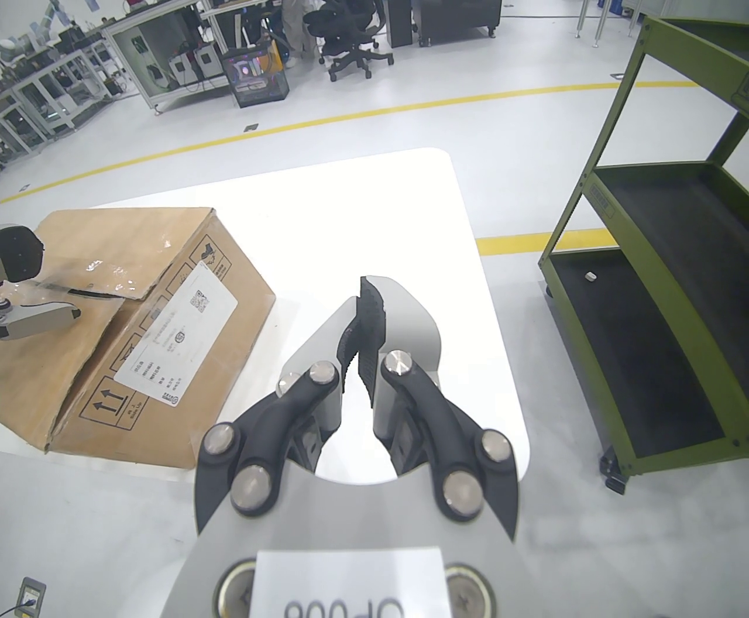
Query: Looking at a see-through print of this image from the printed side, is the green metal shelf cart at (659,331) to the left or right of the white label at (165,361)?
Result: Right.
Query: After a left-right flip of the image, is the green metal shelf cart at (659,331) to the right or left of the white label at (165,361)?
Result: Left.
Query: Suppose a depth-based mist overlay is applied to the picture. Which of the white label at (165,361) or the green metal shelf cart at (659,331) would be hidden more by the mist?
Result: The green metal shelf cart.
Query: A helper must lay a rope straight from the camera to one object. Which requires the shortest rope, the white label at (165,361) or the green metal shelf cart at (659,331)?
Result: The white label.
